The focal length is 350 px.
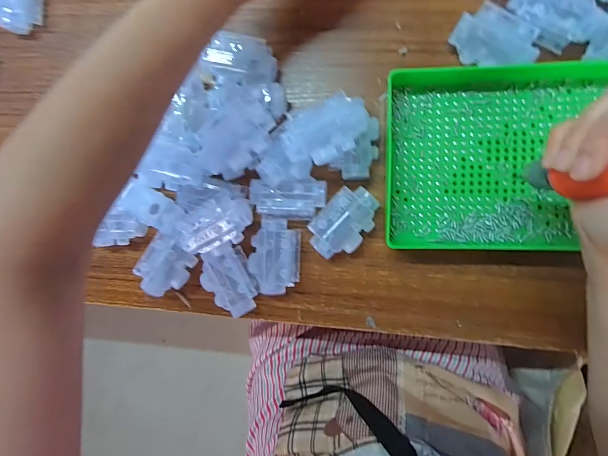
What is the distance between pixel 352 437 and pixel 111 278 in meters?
0.30

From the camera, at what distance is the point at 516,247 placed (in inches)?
12.01

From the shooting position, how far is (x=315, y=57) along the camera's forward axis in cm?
33.5

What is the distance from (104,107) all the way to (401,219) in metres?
0.24

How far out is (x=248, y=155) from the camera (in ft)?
1.00

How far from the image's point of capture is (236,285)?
12.81 inches

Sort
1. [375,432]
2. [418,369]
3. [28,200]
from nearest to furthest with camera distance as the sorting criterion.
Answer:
[28,200]
[375,432]
[418,369]

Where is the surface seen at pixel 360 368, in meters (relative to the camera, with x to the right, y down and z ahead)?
(0.067, 0.168, 0.419)

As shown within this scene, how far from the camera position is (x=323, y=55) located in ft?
1.09

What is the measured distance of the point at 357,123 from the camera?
0.29 metres

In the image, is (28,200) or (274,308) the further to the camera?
(274,308)

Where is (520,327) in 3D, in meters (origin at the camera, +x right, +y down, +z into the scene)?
(0.198, 0.091, 0.319)

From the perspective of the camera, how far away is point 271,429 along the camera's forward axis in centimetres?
41.8

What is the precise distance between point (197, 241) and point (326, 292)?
13.1cm

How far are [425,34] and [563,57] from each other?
0.391ft

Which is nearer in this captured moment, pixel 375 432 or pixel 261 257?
pixel 261 257

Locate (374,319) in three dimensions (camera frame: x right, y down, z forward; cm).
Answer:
(6.8, 8.8, 33.6)

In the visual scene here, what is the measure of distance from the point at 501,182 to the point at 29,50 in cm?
49.4

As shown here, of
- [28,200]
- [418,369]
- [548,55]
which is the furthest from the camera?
[418,369]

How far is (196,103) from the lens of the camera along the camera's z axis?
33.3 cm

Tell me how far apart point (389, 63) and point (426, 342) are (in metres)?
0.34

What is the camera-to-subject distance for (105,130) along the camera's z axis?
193 millimetres

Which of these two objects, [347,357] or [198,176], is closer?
[198,176]
